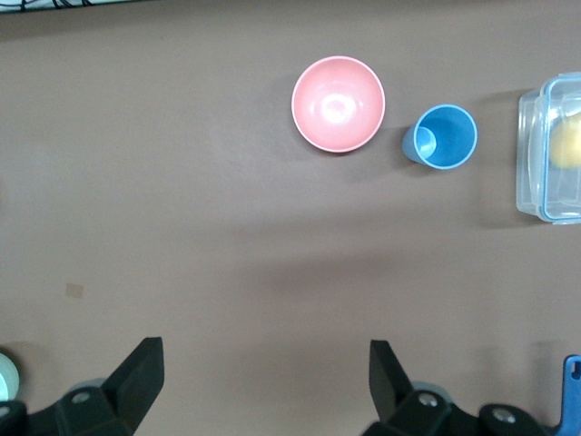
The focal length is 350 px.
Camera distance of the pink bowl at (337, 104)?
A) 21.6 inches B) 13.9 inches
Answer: A
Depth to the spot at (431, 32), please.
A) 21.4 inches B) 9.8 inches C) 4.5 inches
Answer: A
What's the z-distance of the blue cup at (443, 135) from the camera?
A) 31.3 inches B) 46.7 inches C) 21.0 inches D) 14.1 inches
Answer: C
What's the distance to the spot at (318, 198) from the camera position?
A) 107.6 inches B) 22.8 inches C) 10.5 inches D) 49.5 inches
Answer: B
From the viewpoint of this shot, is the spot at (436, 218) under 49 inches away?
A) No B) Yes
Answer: B
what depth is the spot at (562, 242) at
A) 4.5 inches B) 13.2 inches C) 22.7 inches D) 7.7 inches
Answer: C
